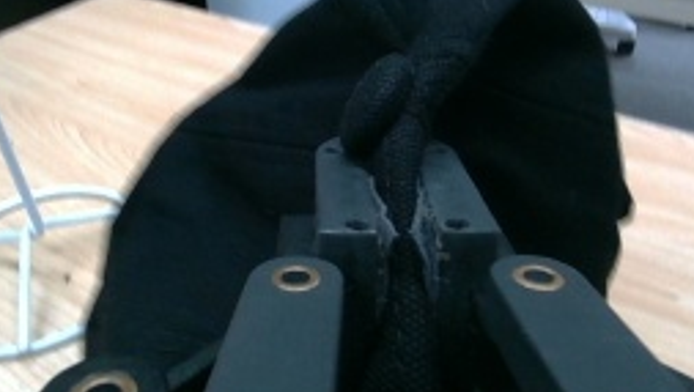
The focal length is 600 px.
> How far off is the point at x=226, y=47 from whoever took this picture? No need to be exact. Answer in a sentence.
The camera's distance to the point at x=226, y=47 comes out to 59 cm.
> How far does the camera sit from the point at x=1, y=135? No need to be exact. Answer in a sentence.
The estimated depth of the point at x=1, y=135 from the camera is 30 cm.
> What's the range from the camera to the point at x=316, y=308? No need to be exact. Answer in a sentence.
The point at x=316, y=308 has a depth from the camera of 7 cm.
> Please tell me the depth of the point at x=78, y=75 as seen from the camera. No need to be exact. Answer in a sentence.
The point at x=78, y=75 has a depth from the camera of 55 cm.
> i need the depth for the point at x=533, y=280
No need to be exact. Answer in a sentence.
The point at x=533, y=280 appears at a camera distance of 7 cm.
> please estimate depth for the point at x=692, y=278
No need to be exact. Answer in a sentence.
From the viewpoint of this photo, the point at x=692, y=278 is 35 cm away.
